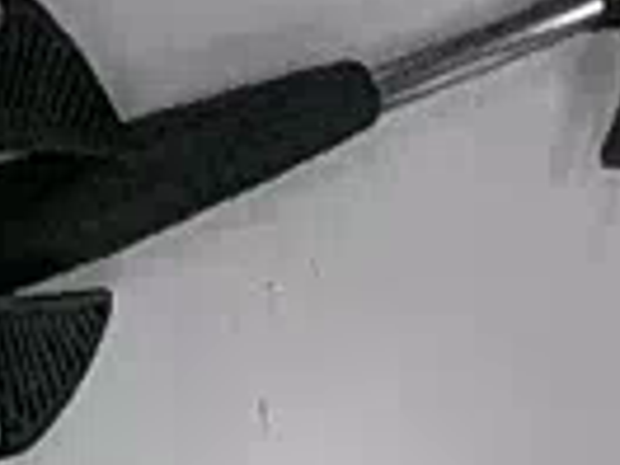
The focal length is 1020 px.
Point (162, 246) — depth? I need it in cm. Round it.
23
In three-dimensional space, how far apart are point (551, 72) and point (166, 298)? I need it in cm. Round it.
13
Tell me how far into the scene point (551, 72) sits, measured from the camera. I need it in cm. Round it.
29
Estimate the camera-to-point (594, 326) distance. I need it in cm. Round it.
31
